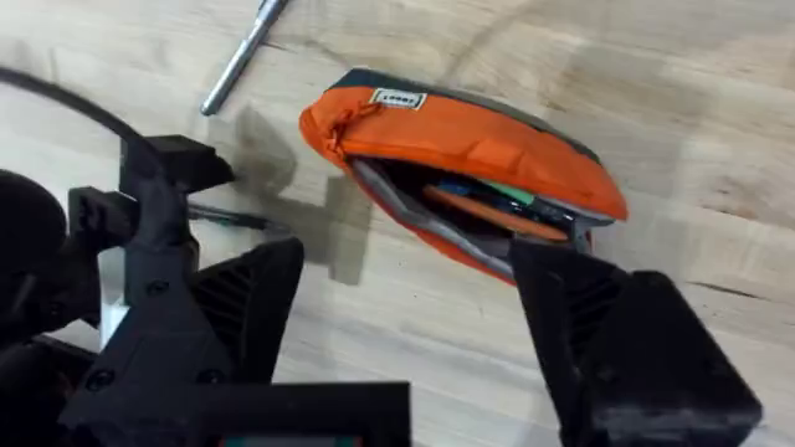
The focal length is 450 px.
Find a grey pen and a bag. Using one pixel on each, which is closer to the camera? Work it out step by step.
Grey pen: pixel (214, 106), depth ≈ 38.8 cm
Bag: pixel (415, 137), depth ≈ 27.7 cm
Depths: 27.7 < 38.8
Closer to the camera: bag
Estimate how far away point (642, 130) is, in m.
0.327
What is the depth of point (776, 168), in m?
0.316
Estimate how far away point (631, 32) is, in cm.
30.9
